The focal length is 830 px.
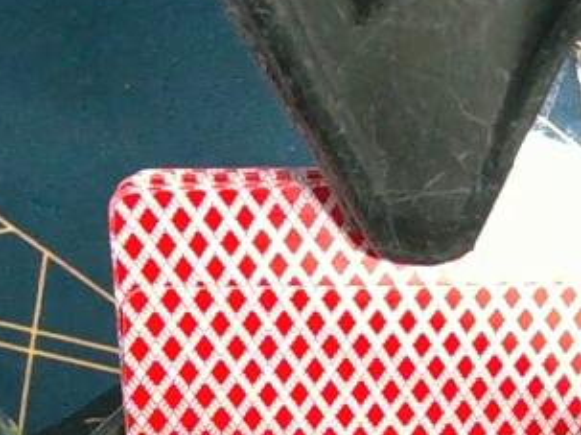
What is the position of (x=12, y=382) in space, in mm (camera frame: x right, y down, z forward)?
(-97, 59, 301)

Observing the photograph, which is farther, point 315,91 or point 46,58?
point 46,58

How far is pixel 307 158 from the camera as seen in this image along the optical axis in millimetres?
294

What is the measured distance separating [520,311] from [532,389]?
0.43 inches

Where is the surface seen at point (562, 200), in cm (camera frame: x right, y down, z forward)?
(3.6, -0.2, 10.6)

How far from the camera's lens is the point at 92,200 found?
11.72 inches

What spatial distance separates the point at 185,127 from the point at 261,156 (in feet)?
0.093

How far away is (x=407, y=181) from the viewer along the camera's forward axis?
0.310ft

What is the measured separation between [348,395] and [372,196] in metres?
0.029

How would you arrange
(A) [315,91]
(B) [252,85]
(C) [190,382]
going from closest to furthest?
(A) [315,91] < (C) [190,382] < (B) [252,85]

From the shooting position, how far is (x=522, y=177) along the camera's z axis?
4.19 inches

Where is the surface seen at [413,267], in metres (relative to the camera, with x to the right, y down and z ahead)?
(0.016, 0.007, 0.107)

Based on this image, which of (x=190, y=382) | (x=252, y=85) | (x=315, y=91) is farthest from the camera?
(x=252, y=85)

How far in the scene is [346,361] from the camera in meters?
0.107

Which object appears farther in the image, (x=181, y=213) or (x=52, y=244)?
(x=52, y=244)

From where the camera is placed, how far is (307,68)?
8.6 cm

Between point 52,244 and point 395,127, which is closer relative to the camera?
point 395,127

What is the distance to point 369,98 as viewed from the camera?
0.090 meters

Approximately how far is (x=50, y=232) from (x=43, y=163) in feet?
0.079

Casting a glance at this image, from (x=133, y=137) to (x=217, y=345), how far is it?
19.9cm

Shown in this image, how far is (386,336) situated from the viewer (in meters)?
0.107

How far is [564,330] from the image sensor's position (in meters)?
0.107

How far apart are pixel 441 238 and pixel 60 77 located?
225 mm
